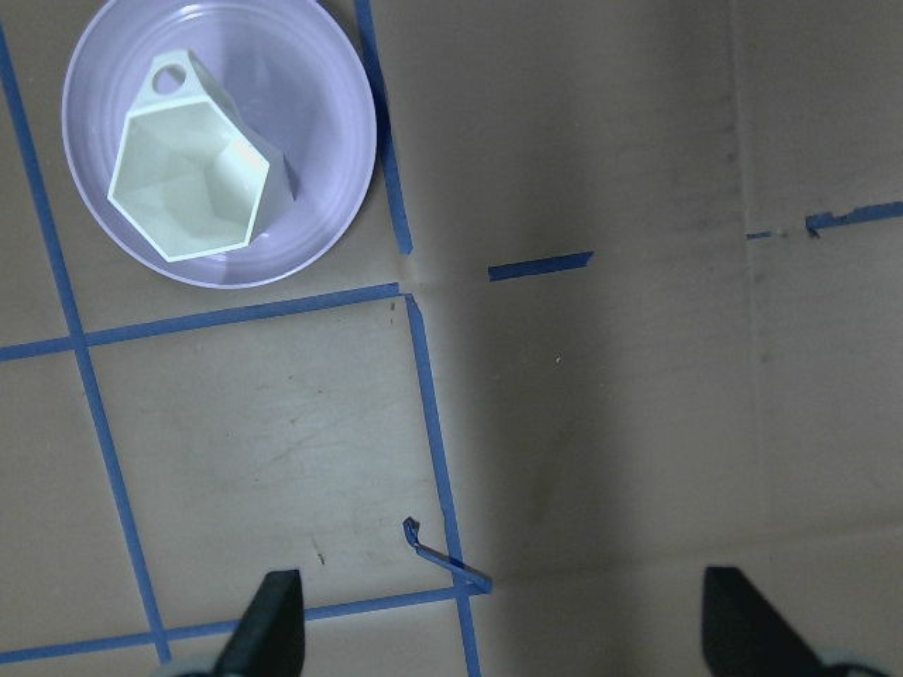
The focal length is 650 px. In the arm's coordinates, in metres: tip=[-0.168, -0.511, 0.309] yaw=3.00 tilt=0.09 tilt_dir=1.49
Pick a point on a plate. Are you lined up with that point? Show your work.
Plate: at (280, 55)
Going straight down, the gripper lands at: (469, 336)
Offset right in the image ≈ -0.122 m
Offset up in the image ≈ 0.190 m
Image right, in the arm's axes = (cos(yaw), sin(yaw)) = (cos(3.00), sin(3.00)) = (-0.990, 0.141)
Image up, in the arm's axes = (-sin(yaw), cos(yaw)) = (-0.141, -0.990)
Move = offset right · image right + offset up · image up = -0.122 · (-0.990, 0.141) + 0.190 · (-0.141, -0.990) = (0.094, -0.205) m
New position = tip + move = (-0.168, -0.511) + (0.094, -0.205) = (-0.074, -0.716) m
Length of the move = √(0.094² + (-0.205)²) = 0.226 m
Lined up (within 0.02 m)? 0.226 ≥ 0.02, so no
